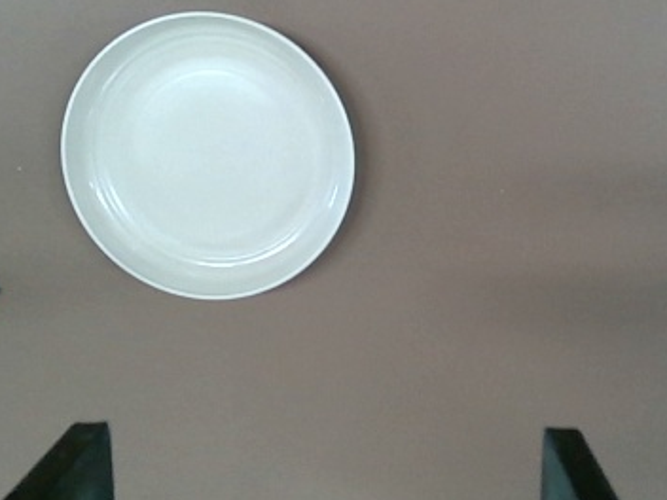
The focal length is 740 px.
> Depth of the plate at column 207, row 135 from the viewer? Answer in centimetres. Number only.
51.1
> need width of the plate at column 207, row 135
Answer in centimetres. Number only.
19.8
